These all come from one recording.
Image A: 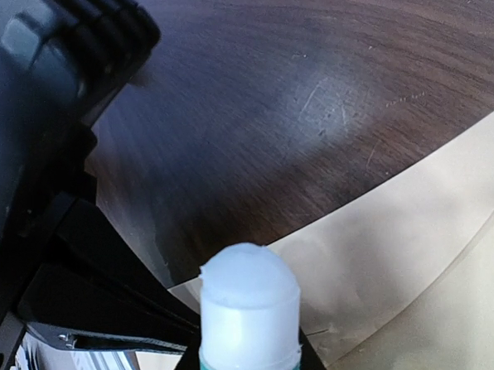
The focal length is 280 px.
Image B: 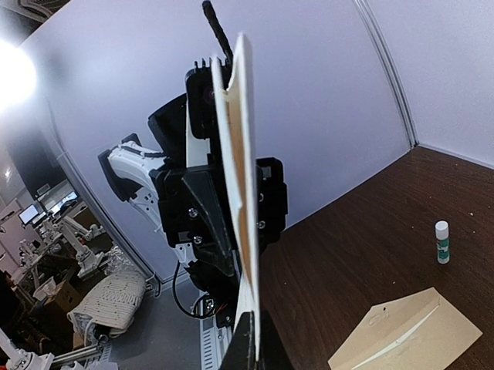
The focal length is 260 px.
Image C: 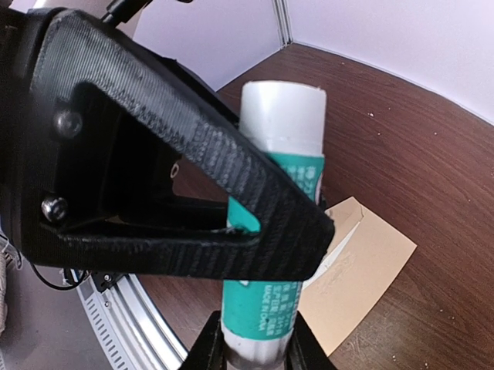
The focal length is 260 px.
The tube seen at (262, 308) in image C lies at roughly 6.1 cm from the camera.
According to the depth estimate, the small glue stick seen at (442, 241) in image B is 35.9 cm from the camera.
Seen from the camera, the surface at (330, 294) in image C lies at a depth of 31.2 cm.
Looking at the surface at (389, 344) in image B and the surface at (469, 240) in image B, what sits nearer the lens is the surface at (389, 344) in image B.
